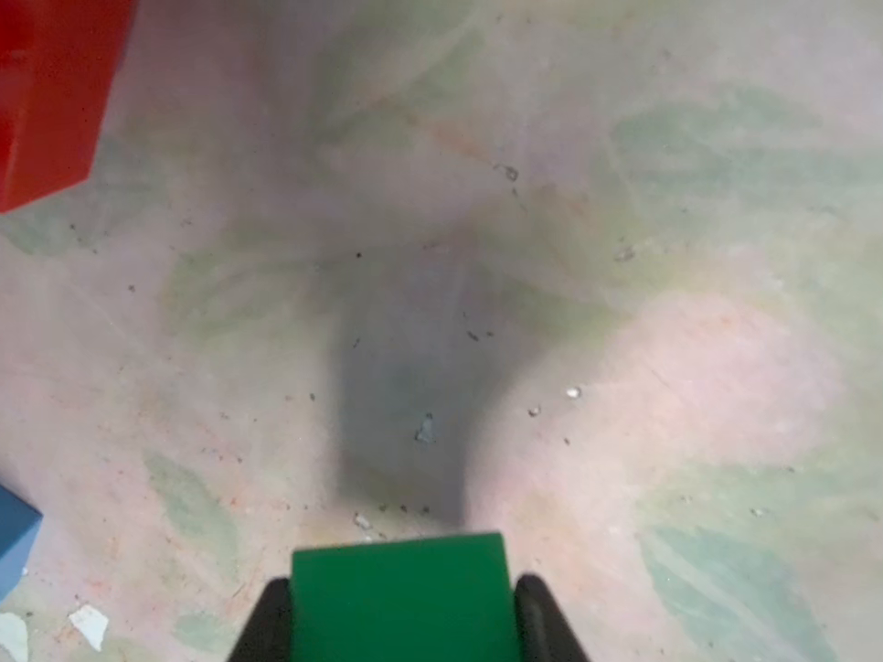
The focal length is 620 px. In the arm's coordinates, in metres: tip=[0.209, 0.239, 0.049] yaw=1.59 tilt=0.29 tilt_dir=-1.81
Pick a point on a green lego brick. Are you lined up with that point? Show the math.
Green lego brick: at (406, 630)
Spot straight below the gripper: (397, 597)
Offset right in the picture ≈ 0.004 m
Offset up in the picture ≈ 0.005 m (measured in the arm's xy plane; from this camera angle, the point appears below the landing spot)
Picture right, in the arm's axes = (cos(yaw), sin(yaw)) = (cos(1.59), sin(1.59)) = (-0.019, 1.000)
Picture up, in the arm's axes = (-sin(yaw), cos(yaw)) = (-1.000, -0.019)
Move = offset right * picture right + offset up * picture up = 0.004 * (-0.019, 1.000) + 0.005 * (-1.000, -0.019) = (-0.005, 0.004) m
New position = tip + move = (0.209, 0.239) + (-0.005, 0.004) = (0.204, 0.243) m
Distance to move = sqrt((-0.005)^2 + 0.004^2) = 0.006 m
Lined up (within 0.02 m)? 0.006 < 0.02, so yes
